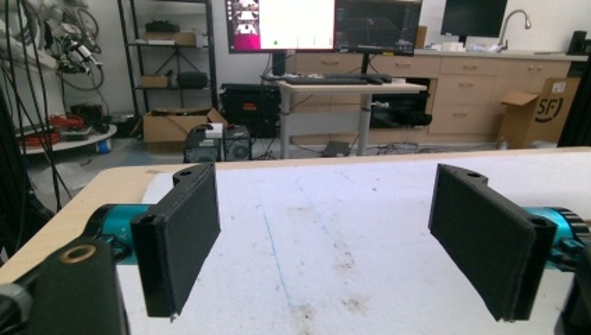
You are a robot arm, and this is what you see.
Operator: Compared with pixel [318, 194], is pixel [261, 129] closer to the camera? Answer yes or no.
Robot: No
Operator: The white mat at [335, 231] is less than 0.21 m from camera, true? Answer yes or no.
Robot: No
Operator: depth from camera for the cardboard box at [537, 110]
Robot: 2.50 m
